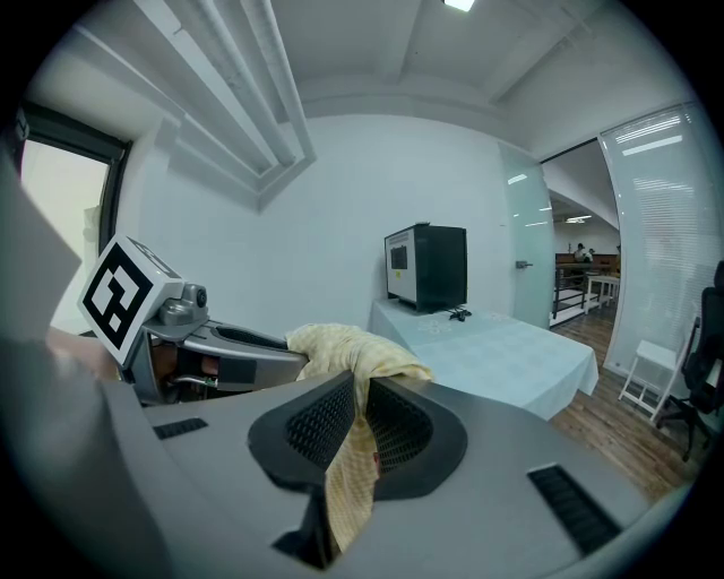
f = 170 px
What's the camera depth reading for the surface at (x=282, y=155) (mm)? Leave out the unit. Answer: 1110
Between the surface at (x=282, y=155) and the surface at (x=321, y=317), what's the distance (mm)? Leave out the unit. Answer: 1407
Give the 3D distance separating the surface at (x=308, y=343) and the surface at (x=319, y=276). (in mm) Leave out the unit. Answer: 1280
